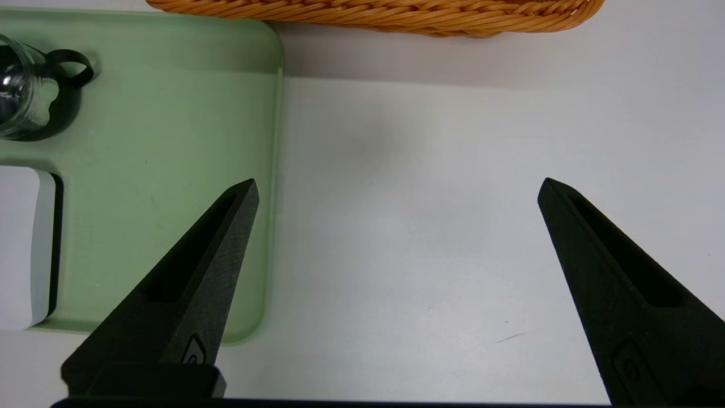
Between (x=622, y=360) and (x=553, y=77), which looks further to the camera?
(x=553, y=77)

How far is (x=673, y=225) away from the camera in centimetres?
29.3

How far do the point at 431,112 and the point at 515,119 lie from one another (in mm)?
68

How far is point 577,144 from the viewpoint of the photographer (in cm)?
29.8

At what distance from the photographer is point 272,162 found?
0.31 metres

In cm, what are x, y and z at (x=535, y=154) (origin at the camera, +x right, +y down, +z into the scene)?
(13.9, -4.2, 29.9)

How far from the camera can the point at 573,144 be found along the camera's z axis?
0.977ft

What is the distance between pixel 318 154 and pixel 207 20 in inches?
5.89

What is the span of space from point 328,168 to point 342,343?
5.70 inches

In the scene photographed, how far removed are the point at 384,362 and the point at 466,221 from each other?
0.439ft

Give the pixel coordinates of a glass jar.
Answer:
(25, 96)

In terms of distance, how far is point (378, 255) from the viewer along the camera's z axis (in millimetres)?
303

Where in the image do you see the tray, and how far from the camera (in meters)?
(169, 169), 0.310 meters

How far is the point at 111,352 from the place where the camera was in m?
0.06

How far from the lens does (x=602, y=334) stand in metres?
0.08

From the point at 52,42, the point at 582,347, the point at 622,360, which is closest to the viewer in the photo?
the point at 622,360

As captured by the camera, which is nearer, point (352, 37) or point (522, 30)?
point (522, 30)

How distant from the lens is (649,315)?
0.224ft

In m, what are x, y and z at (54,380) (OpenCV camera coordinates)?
(-0.267, 0.149, 0.313)
